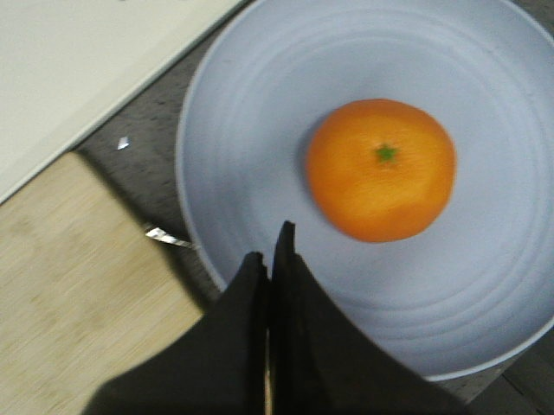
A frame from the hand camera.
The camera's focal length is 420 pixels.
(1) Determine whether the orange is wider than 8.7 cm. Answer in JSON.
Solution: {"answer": false}
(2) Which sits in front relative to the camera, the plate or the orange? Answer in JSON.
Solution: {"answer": "orange"}
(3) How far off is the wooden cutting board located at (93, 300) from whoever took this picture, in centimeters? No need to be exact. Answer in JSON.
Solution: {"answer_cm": 23}
